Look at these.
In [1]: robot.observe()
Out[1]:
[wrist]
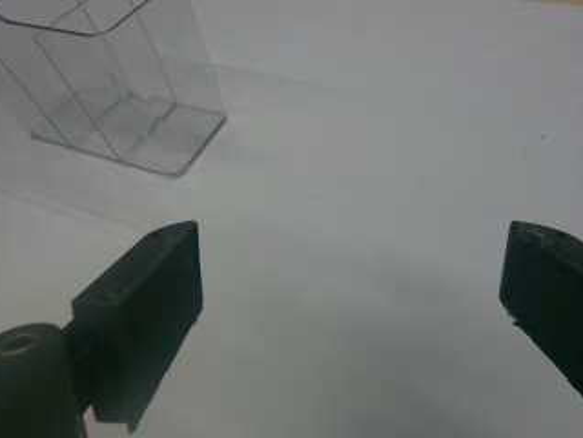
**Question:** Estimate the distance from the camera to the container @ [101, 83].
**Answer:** 7.3 inches.

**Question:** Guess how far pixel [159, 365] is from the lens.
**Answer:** 3.1 inches.

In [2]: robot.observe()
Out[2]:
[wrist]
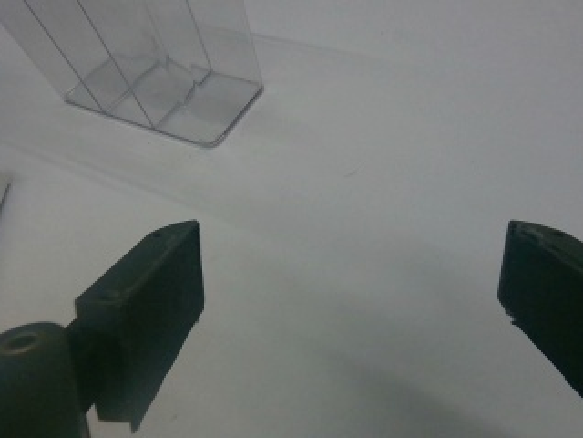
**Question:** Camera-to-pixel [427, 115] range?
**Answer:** 8.3 inches.

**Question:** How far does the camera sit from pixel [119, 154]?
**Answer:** 9.2 inches.

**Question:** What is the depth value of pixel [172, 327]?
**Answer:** 3.2 inches.

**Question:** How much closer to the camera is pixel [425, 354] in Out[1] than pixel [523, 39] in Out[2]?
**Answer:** 3.3 inches.

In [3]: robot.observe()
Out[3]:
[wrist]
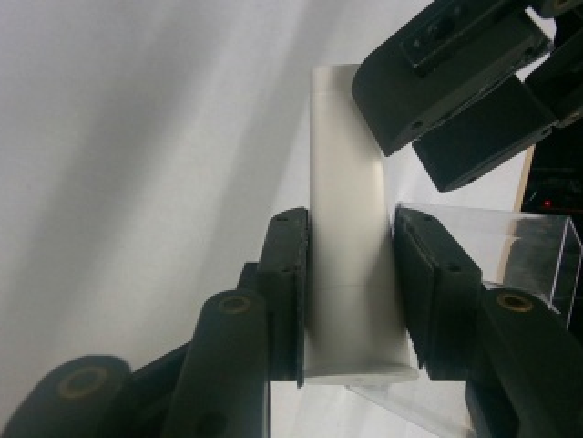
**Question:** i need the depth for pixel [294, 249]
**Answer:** 2.9 inches.

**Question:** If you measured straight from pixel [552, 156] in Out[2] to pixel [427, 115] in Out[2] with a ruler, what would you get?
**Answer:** 2.6 inches.

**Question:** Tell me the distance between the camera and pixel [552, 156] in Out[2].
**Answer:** 7.2 inches.

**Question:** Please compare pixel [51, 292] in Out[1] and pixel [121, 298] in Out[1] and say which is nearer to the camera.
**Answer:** Pixel [121, 298] in Out[1].

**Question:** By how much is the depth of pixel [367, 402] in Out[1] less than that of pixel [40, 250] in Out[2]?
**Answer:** 2.2 inches.

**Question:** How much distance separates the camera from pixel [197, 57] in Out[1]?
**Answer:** 8.5 inches.

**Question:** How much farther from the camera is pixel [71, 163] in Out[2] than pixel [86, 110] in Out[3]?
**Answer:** 4.1 inches.

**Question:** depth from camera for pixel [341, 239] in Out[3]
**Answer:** 3.2 inches.

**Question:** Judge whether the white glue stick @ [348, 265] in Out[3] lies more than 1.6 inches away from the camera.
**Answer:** Yes.

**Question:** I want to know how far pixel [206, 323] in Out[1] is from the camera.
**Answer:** 6.9 inches.

